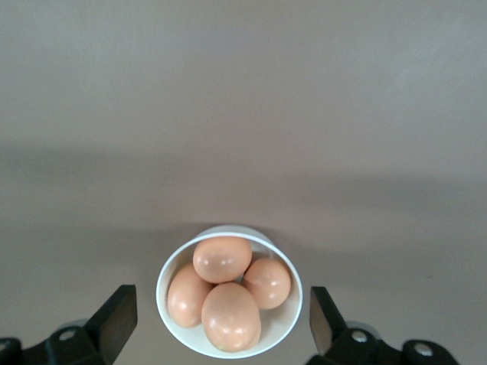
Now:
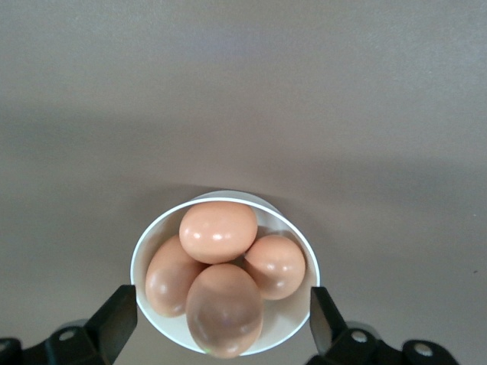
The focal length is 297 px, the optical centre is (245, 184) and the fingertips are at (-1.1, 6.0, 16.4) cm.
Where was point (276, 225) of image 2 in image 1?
[266, 250]
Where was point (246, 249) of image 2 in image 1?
[244, 270]
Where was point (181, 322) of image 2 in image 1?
[198, 331]
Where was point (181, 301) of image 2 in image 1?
[196, 315]
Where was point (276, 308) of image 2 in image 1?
[271, 316]
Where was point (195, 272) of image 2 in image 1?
[206, 291]
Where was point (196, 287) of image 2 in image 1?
[208, 302]
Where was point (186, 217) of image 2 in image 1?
[197, 249]
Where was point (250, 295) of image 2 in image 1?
[249, 305]
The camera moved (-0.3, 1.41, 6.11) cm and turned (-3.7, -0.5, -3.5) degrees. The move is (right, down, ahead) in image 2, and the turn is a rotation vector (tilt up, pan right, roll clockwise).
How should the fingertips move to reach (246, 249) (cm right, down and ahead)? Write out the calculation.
Same point in image 1: (244, 270)
Lens distortion: small
Without the rotation = (244, 270) rotated by (3.7, 0.5, 3.5) degrees = (242, 249)
Disparity in x = 242 − 246 = -4 px, too small to triangulate
Depth ≈ 19.1 cm
Right of the camera = (x − centre x) × depth / focal length = (246 − 245) × 19.1 / 297 = 0.1 cm
Down from the camera = (y − centre y) × depth / focal length = (249 − 184) × 19.1 / 297 = 4.2 cm
From the fingertips = (right, down, depth) − fingertips = (0.1, 4.2, 19.1) − (-1.1, 6.0, 16.4) = (1.2, -1.8, 2.7) cm
Between the fingers? no
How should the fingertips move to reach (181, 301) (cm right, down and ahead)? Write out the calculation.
Same point in image 1: (196, 315)
Lens distortion: small
Without the rotation = (196, 315) rotated by (3.7, 0.5, 3.5) degrees = (193, 289)
Disparity in x = 193 − 181 = 12 px
Pixels from centre = 193 − 245 = -52 px
Depth = (focal length × move right − pixels from centre × move ahead) / disparity = (297 × (-0.3) − (-52) × 6.11) / 12 = (-89.1 − (-317.72)) / 12 = 228.62 / 12 = 19.1 cm
Right of the camera = (x − centre x) × depth / focal length = (181 − 245) × 19.1 / 297 = -4.1 cm
Down from the camera = (y − centre y) × depth / focal length = (301 − 184) × 19.1 / 297 = 7.5 cm
From the fingertips = (right, down, depth) − fingertips = (-4.1, 7.5, 19.1) − (-1.1, 6.0, 16.4) = (-3.0, 1.5, 2.7) cm
Between the fingers? no
